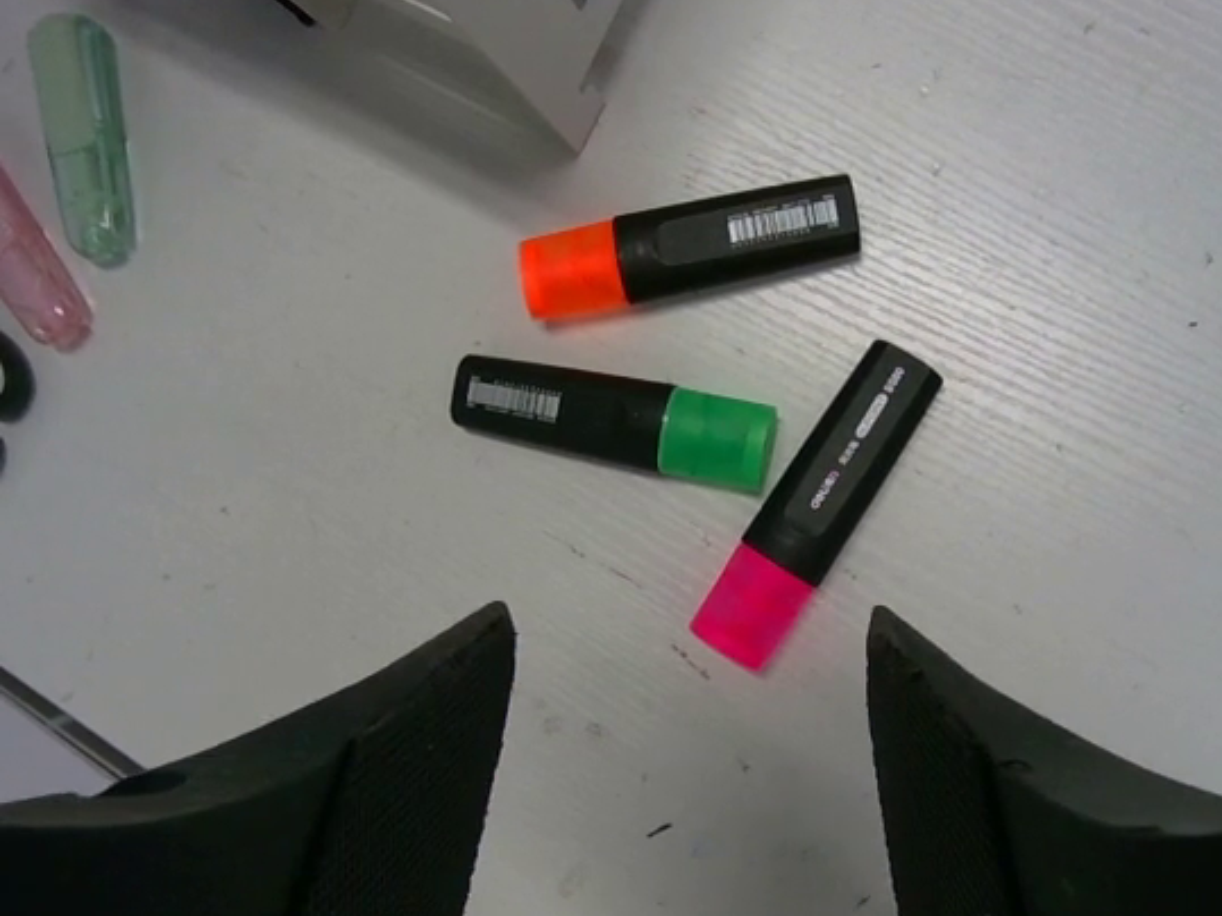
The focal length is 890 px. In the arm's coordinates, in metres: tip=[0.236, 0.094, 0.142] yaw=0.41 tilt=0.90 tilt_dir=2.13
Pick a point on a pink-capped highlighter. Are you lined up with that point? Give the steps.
Pink-capped highlighter: at (808, 518)
Where the gripper would land, going straight down: (779, 582)
Offset right in the picture ≈ 0.008 m
Offset up in the picture ≈ 0.019 m
Picture right, in the arm's axes = (cos(yaw), sin(yaw)) = (cos(0.41), sin(0.41)) = (0.917, 0.399)
Picture up, in the arm's axes = (-sin(yaw), cos(yaw)) = (-0.399, 0.917)
Move = offset right × picture right + offset up × picture up = 0.008 × (0.917, 0.399) + 0.019 × (-0.399, 0.917) = (0.000, 0.021) m
New position = tip + move = (0.236, 0.094) + (0.000, 0.021) = (0.236, 0.115) m
Distance to move = √(0.000² + 0.021²) = 0.021 m
Lined up (within 0.02 m)? 0.021 ≥ 0.02, so no
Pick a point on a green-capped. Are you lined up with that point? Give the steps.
Green-capped: at (717, 438)
Where the gripper would land, going straight down: (779, 582)
Offset right in the picture ≈ -0.018 m
Offset up in the picture ≈ 0.043 m
Picture right, in the arm's axes = (cos(yaw), sin(yaw)) = (cos(0.41), sin(0.41)) = (0.917, 0.399)
Picture up, in the arm's axes = (-sin(yaw), cos(yaw)) = (-0.399, 0.917)
Move = offset right × picture right + offset up × picture up = -0.018 × (0.917, 0.399) + 0.043 × (-0.399, 0.917) = (-0.034, 0.032) m
New position = tip + move = (0.236, 0.094) + (-0.034, 0.032) = (0.202, 0.126) m
Distance to move = √((-0.034)² + 0.032²) = 0.047 m
Lined up (within 0.02 m)? 0.047 ≥ 0.02, so no
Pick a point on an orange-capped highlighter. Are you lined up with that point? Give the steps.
Orange-capped highlighter: at (642, 257)
Where the gripper would land, going straight down: (779, 582)
Offset right in the picture ≈ -0.042 m
Offset up in the picture ≈ 0.098 m
Picture right, in the arm's axes = (cos(yaw), sin(yaw)) = (cos(0.41), sin(0.41)) = (0.917, 0.399)
Picture up, in the arm's axes = (-sin(yaw), cos(yaw)) = (-0.399, 0.917)
Move = offset right × picture right + offset up × picture up = -0.042 × (0.917, 0.399) + 0.098 × (-0.399, 0.917) = (-0.078, 0.073) m
New position = tip + move = (0.236, 0.094) + (-0.078, 0.073) = (0.158, 0.167) m
Distance to move = √((-0.078)² + 0.073²) = 0.107 m
Lined up (within 0.02 m)? 0.107 ≥ 0.02, so no
